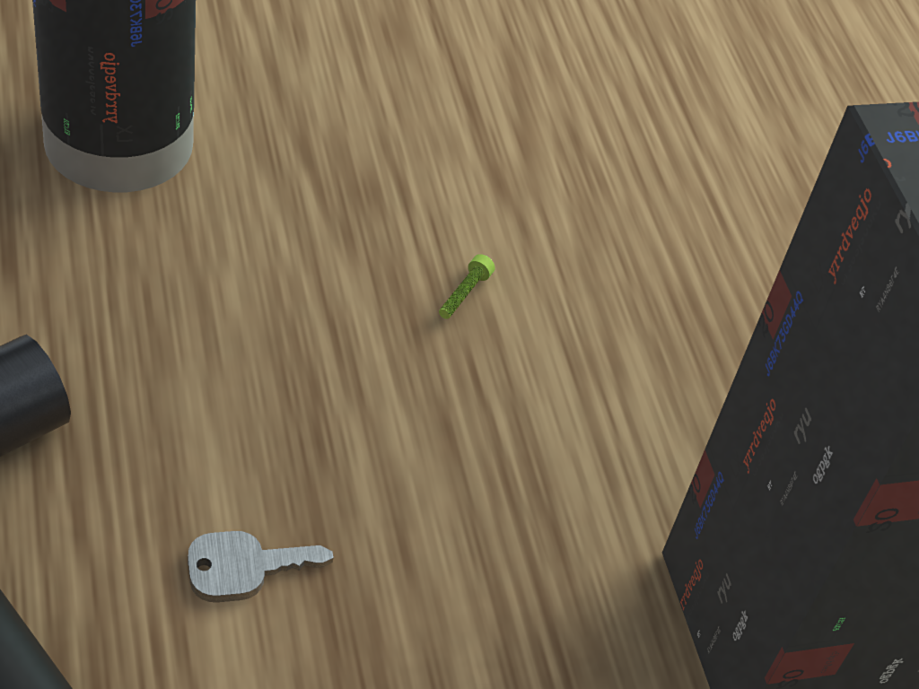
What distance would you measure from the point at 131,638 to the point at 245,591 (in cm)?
3.1

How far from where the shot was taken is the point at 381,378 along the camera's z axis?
0.48m

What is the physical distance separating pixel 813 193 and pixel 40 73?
253mm

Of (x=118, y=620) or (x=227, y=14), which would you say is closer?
(x=118, y=620)

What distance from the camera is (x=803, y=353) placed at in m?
0.35

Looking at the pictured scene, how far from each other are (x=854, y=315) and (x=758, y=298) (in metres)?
0.19

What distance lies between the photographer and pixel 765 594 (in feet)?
1.26

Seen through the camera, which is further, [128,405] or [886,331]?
[128,405]

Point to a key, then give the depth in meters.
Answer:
(243, 564), 0.425 meters

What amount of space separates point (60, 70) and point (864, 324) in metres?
0.26

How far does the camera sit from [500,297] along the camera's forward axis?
19.82 inches

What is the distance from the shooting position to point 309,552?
0.43 metres

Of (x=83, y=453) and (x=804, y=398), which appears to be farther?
(x=83, y=453)

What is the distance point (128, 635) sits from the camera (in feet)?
1.35

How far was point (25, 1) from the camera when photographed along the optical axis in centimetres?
56.3

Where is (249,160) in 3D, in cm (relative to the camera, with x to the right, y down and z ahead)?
(-6.8, -6.0, 52.8)

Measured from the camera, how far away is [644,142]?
560 millimetres

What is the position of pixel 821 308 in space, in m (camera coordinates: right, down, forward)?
(0.076, -0.008, 0.344)
